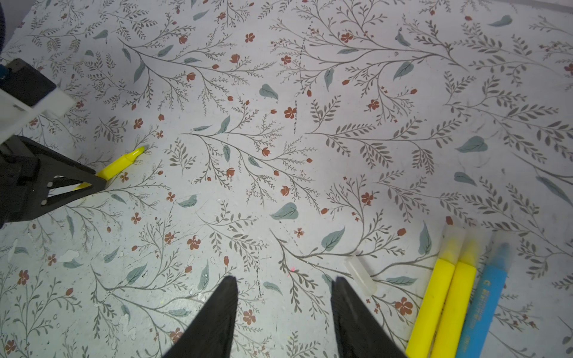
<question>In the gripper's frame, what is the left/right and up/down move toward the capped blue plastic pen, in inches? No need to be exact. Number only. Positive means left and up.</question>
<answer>-7, -4</answer>
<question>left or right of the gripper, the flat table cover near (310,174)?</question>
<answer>right</answer>
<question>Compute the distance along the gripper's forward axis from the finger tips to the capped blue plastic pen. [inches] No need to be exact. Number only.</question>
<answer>2</answer>
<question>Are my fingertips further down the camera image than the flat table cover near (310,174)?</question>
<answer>yes</answer>
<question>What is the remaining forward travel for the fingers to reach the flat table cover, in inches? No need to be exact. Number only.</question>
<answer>6</answer>
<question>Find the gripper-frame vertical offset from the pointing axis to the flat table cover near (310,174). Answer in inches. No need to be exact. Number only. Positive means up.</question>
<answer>-1</answer>
